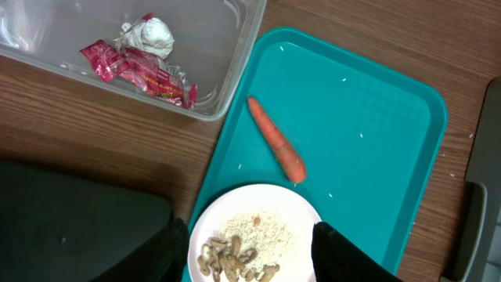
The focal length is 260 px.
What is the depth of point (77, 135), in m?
0.322
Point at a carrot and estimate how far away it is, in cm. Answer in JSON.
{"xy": [286, 153], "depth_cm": 33.1}
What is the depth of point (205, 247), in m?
0.335
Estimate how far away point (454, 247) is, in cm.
39.4
